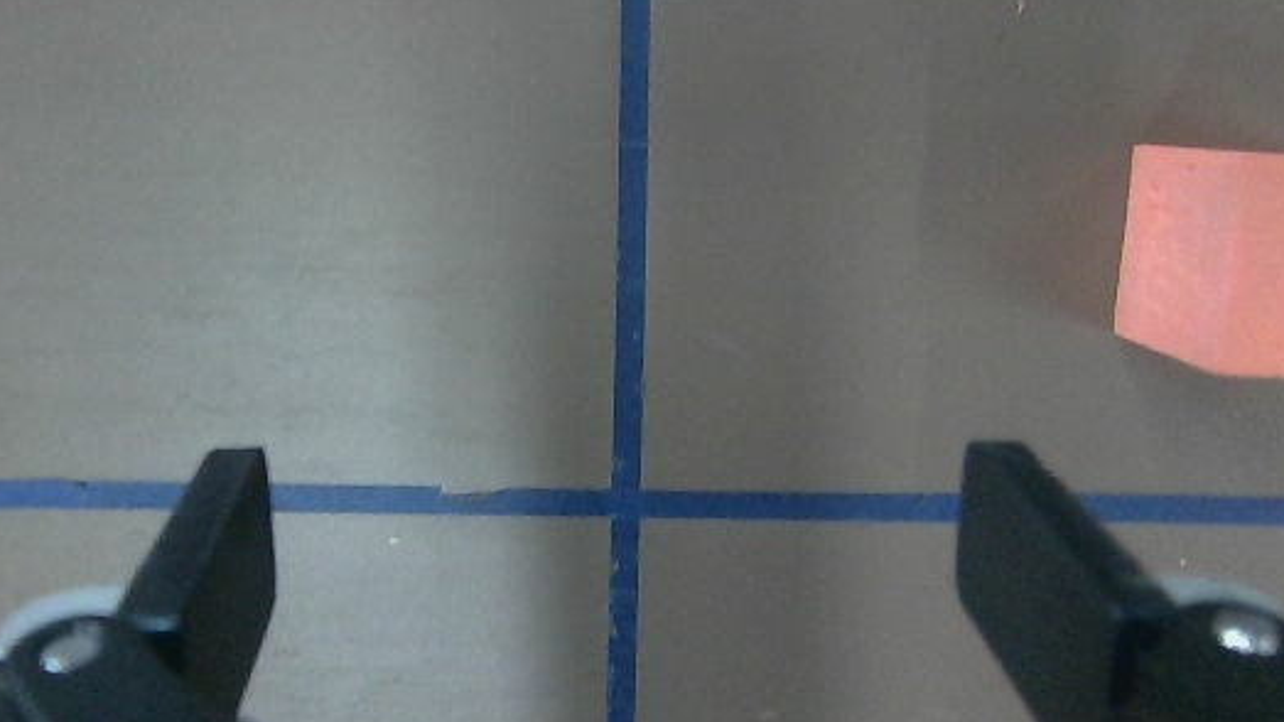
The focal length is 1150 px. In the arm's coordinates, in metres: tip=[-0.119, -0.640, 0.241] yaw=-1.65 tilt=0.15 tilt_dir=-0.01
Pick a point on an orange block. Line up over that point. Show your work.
Orange block: pixel (1206, 293)
Where the gripper would land: (589, 271)
Offset right in the picture ≈ 0.180 m
Offset up in the picture ≈ -0.004 m
Picture right, in the arm's axes = (cos(yaw), sin(yaw)) = (cos(-1.65), sin(-1.65)) = (-0.079, -0.997)
Picture up, in the arm's axes = (-sin(yaw), cos(yaw)) = (0.997, -0.079)
Move = offset right × picture right + offset up × picture up = 0.180 × (-0.079, -0.997) + (-0.004) × (0.997, -0.079) = (-0.018, -0.179) m
Target = tip + move = (-0.119, -0.640) + (-0.018, -0.179) = (-0.137, -0.819) m
Length of the move = √((-0.018)² + (-0.179)²) = 0.180 m
Already lined up (within 0.02 m)? 0.180 ≥ 0.02, so no
